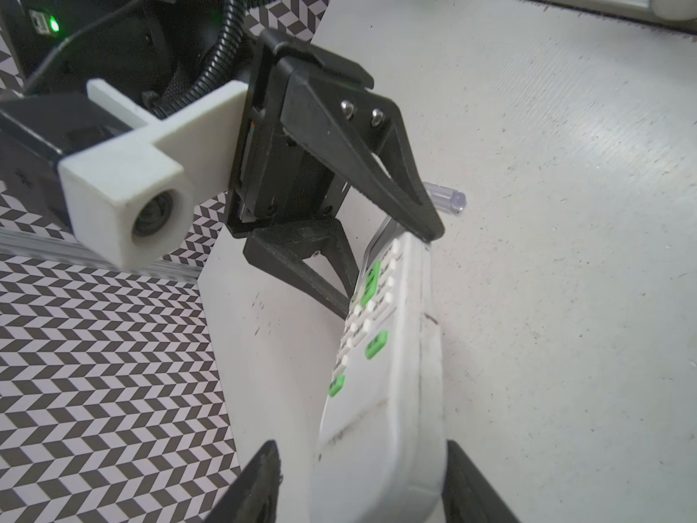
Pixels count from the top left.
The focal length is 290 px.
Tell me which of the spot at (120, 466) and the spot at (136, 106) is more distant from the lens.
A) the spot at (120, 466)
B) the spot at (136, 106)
A
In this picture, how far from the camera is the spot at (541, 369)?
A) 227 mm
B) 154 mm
A
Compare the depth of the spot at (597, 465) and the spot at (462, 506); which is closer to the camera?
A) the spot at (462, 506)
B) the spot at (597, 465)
A
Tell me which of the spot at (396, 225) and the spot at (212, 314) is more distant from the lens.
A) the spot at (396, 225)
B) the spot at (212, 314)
B
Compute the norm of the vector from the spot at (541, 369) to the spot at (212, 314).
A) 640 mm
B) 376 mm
A
